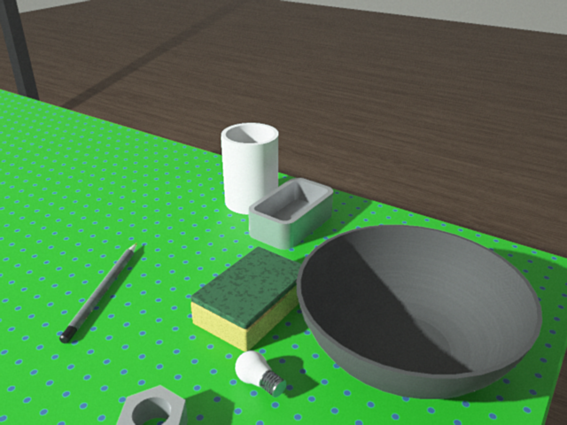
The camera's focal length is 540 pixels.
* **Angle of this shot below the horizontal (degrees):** 31°
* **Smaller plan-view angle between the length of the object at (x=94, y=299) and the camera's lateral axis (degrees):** 79°
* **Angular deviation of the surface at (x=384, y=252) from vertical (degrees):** 24°
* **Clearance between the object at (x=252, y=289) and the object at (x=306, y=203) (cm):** 4 cm
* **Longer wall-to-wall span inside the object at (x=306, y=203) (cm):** 8 cm
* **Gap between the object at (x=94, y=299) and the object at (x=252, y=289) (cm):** 9 cm
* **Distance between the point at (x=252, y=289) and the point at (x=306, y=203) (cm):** 19 cm
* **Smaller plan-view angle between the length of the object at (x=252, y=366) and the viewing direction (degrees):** 46°
